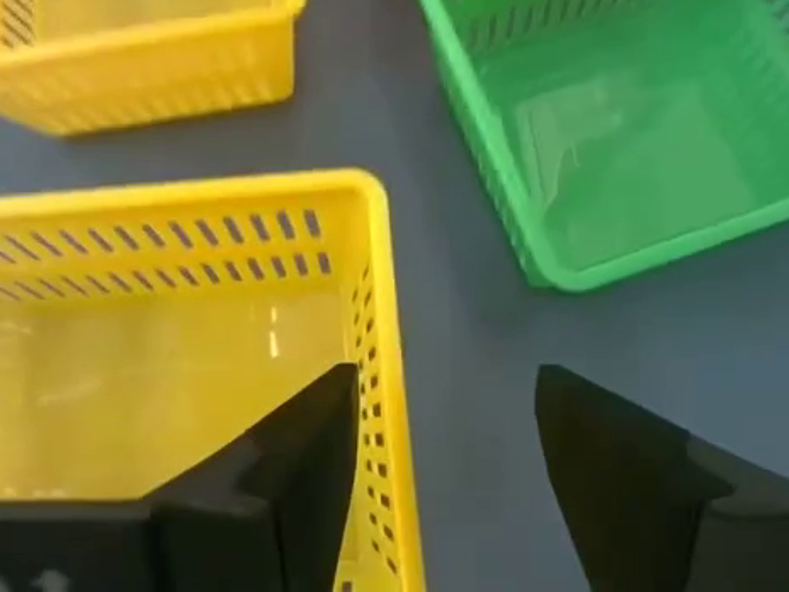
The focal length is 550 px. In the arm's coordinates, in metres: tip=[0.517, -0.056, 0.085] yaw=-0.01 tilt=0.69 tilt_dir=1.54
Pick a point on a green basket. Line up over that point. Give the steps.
Green basket: pixel (667, 116)
Where the gripper would land: (428, 423)
Gap right in the picture ≈ 0.087 m
Gap up in the picture ≈ 0.108 m
Picture right, in the arm's axes = (cos(yaw), sin(yaw)) = (cos(-0.01), sin(-0.01)) = (1.000, -0.010)
Picture up, in the arm's axes = (-sin(yaw), cos(yaw)) = (0.010, 1.000)
Move = gap right · picture right + gap up · picture up = 0.087 · (1.000, -0.010) + 0.108 · (0.010, 1.000) = (0.088, 0.107) m
Target = tip + move = (0.517, -0.056) + (0.088, 0.107) = (0.605, 0.051) m
Distance to move = √(0.088² + 0.107²) = 0.139 m
Lined up before the move (within 0.02 m)? 0.139 ≥ 0.02, so no
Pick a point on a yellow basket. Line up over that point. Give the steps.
Yellow basket: pixel (124, 344)
Where the gripper would land: (428, 423)
Gap right in the picture ≈ -0.097 m
Gap up in the picture ≈ 0.024 m
Picture right, in the arm's axes = (cos(yaw), sin(yaw)) = (cos(-0.01), sin(-0.01)) = (1.000, -0.010)
Picture up, in the arm's axes = (-sin(yaw), cos(yaw)) = (0.010, 1.000)
Move = gap right · picture right + gap up · picture up = -0.097 · (1.000, -0.010) + 0.024 · (0.010, 1.000) = (-0.097, 0.025) m
Target = tip + move = (0.517, -0.056) + (-0.097, 0.025) = (0.420, -0.031) m
Distance to move = √((-0.097)² + 0.025²) = 0.100 m
Lined up before the move (within 0.02 m)? 0.100 ≥ 0.02, so no
